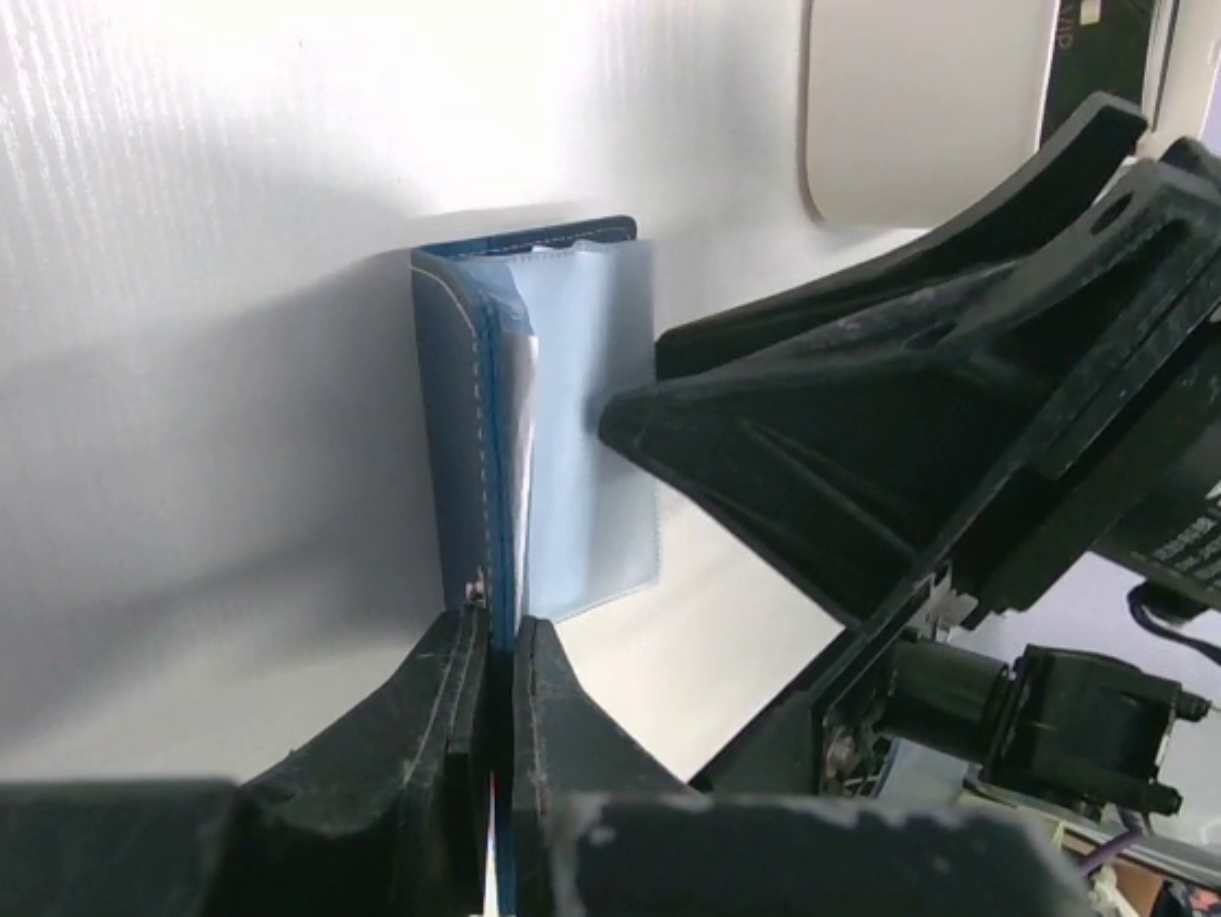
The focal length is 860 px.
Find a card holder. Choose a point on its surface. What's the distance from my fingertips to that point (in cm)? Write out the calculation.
Where the fingertips would meet: at (495, 620), depth ≈ 15.0 cm
Card holder: at (580, 535), depth ≈ 23.1 cm
Ahead = object depth − fingertip depth = 23.1 − 15.0 = 8.1 cm
Right of the fingertips ≈ 2.0 cm
Down from the fingertips ≈ -1.4 cm
Distance = √(ahead² + right² + down²) = √(8.1² + 2.0² + (-1.4)²) = 8.5 cm
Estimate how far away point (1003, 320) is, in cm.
15.7
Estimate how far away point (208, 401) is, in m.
0.166
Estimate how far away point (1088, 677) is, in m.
0.434
